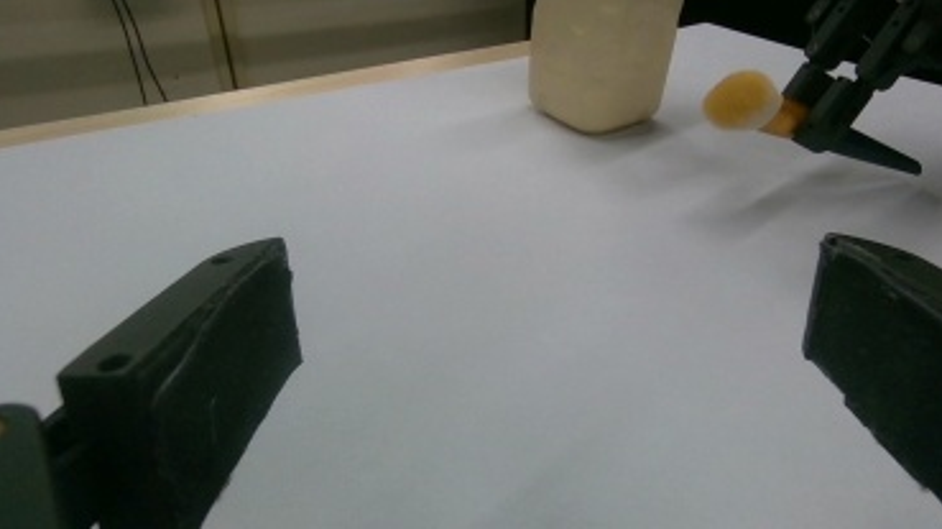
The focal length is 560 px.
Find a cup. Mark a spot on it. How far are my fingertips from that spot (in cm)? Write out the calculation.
Where the fingertips would meet: pixel (543, 259), depth ≈ 11.4 cm
Cup: pixel (606, 37), depth ≈ 35.1 cm
Ahead = object depth − fingertip depth = 35.1 − 11.4 = 23.7 cm
Right of the fingertips ≈ 6.0 cm
Down from the fingertips ≈ -12.5 cm
Distance = √(ahead² + right² + down²) = √(23.7² + 6.0² + (-12.5)²) = 27.5 cm
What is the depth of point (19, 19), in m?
1.092
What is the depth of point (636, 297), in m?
0.250
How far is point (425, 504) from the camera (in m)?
0.166
